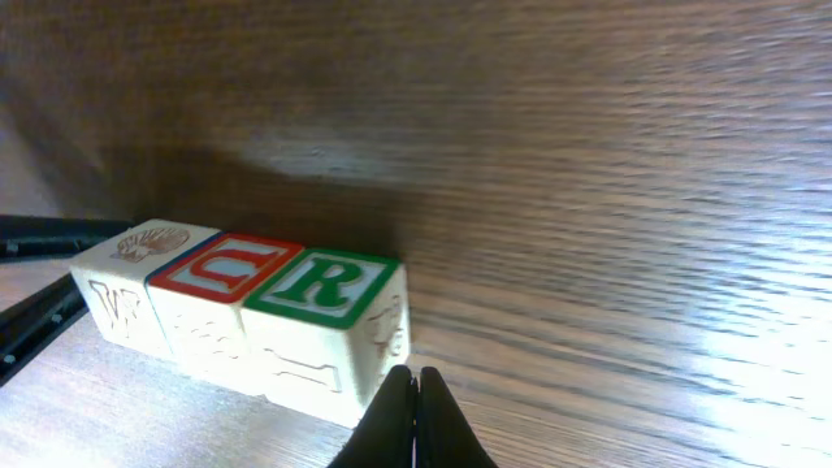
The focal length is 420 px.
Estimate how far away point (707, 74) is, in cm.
7.0
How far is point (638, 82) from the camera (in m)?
0.074
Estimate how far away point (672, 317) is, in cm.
9.1
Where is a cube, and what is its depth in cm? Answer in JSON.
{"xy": [325, 312], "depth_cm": 9.3}
